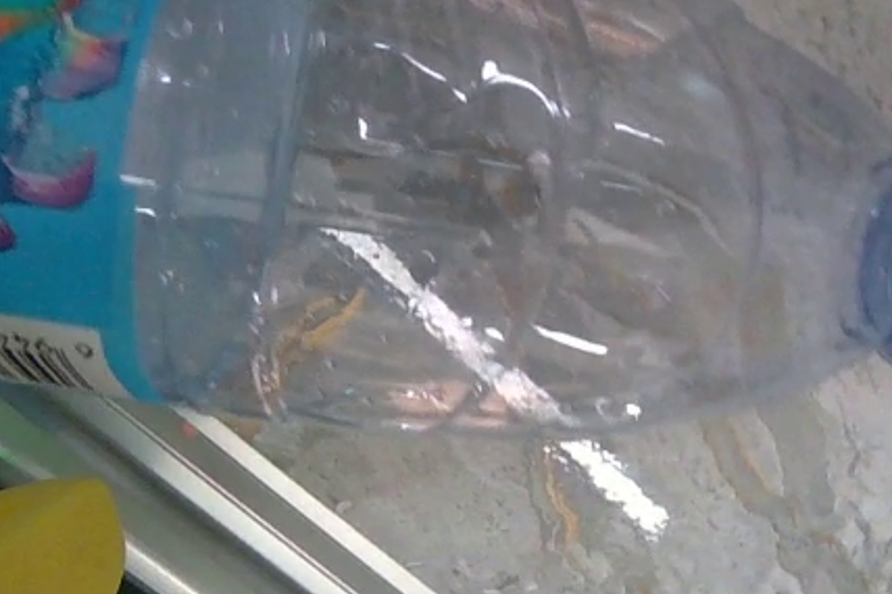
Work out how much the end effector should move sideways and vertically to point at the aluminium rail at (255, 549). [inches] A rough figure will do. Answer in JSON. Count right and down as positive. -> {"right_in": -2, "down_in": 3}
